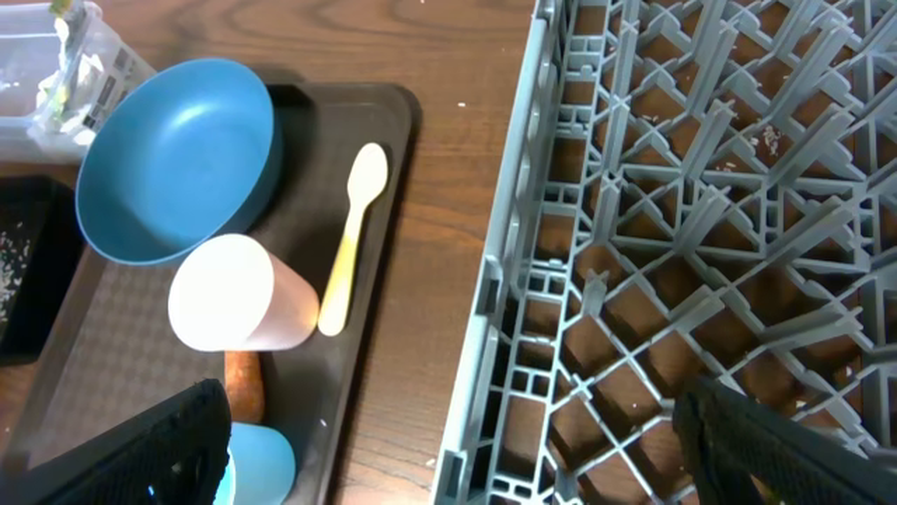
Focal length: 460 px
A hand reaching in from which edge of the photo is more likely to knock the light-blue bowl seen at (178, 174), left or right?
left
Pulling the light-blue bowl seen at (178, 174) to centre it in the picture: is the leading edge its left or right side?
right
